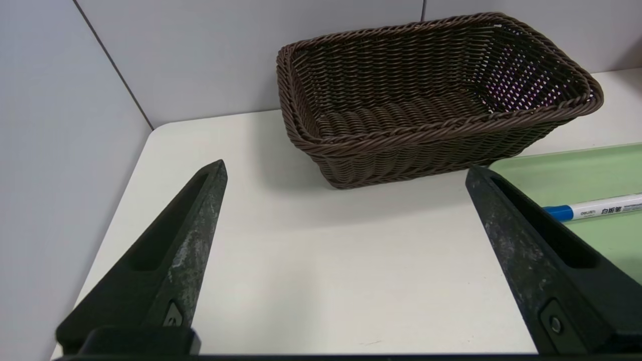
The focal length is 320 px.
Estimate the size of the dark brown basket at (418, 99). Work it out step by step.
True size ≈ 29.5 cm
Edge pixels: (284, 119), (588, 74)
Size in the image = sqrt((588 - 284)^2 + (119 - 74)^2) = 307 px
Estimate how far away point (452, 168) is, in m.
0.365
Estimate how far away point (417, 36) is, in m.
0.402
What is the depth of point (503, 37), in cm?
39.3
